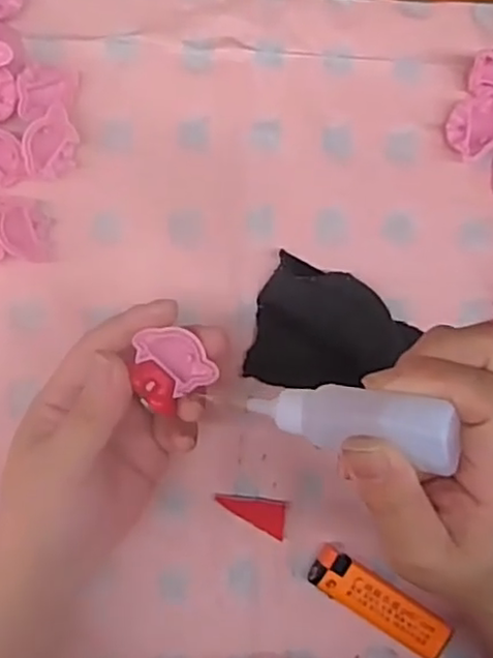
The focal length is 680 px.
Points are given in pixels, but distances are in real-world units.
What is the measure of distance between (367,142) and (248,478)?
0.193 m

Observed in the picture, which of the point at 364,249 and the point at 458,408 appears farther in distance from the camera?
the point at 364,249

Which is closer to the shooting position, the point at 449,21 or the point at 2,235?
the point at 2,235

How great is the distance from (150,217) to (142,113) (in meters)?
0.055

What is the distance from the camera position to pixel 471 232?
38.6cm

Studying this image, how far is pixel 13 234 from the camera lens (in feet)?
1.112

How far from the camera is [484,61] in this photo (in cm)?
36.3

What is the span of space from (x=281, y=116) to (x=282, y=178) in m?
0.033

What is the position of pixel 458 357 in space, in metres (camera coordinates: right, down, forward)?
(0.072, 0.010, 0.237)

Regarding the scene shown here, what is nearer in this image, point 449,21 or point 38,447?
point 38,447

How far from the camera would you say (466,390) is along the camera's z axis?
0.220m

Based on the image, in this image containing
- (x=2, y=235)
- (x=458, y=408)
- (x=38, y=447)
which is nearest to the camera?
(x=458, y=408)

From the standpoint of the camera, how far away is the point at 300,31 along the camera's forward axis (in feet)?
1.216

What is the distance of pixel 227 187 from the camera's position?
0.364 metres

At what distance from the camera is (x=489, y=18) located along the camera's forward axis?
0.385 metres

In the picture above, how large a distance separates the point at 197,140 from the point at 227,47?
53 mm

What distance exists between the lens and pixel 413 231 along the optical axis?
1.253 feet

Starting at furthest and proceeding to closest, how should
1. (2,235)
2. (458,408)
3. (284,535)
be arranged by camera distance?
(284,535)
(2,235)
(458,408)

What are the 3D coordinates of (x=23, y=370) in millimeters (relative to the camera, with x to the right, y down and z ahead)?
(-117, 22, 349)

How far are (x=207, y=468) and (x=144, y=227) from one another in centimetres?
13.2

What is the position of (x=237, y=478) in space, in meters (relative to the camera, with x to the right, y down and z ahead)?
(-0.005, 0.080, 0.367)

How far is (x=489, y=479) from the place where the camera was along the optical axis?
0.750 ft

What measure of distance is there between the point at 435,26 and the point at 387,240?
12.0 cm
